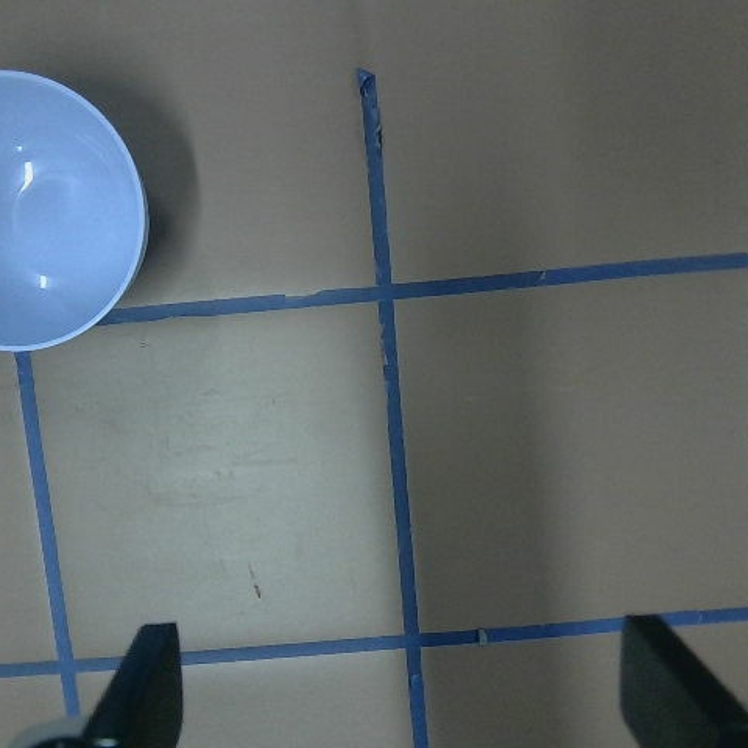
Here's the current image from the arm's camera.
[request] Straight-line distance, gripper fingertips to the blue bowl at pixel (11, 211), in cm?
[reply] Roughly 39.8 centimetres
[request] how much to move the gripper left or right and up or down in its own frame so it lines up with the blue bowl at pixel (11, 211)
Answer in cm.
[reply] Left by 22.0 centimetres and up by 12.7 centimetres
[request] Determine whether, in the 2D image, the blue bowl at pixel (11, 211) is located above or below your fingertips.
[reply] Above
